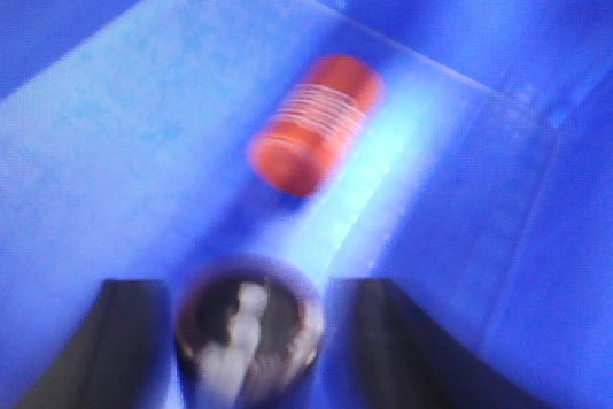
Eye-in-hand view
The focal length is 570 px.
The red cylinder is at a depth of 31.5 cm.
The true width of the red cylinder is 4.5 cm.
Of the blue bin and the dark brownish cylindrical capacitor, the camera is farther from the blue bin.
